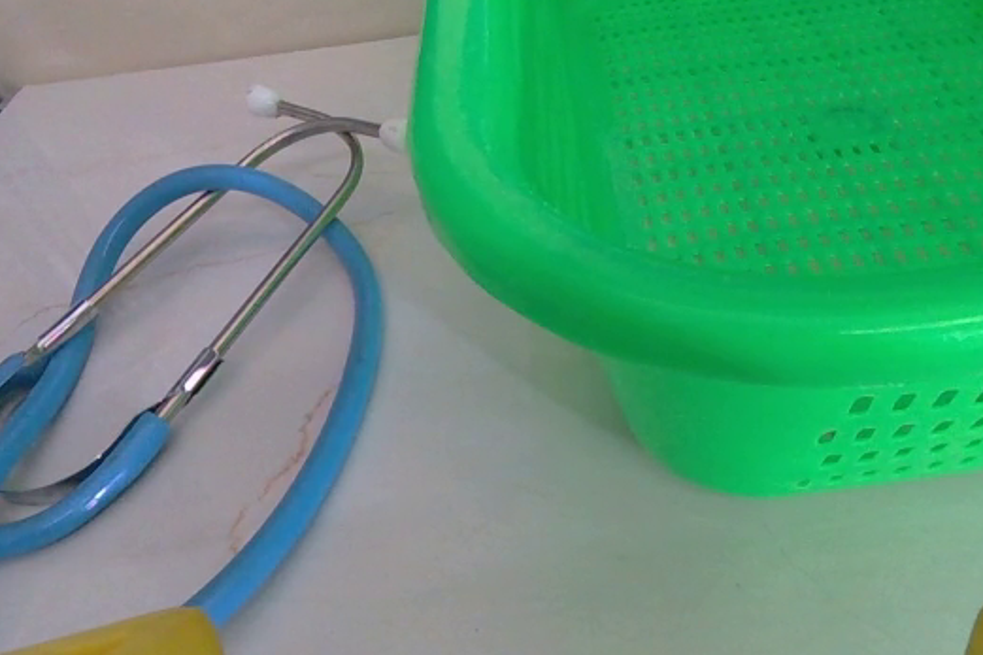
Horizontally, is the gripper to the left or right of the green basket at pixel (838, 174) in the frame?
left
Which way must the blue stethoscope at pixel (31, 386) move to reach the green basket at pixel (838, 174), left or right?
right
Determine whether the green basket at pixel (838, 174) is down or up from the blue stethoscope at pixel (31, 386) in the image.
up
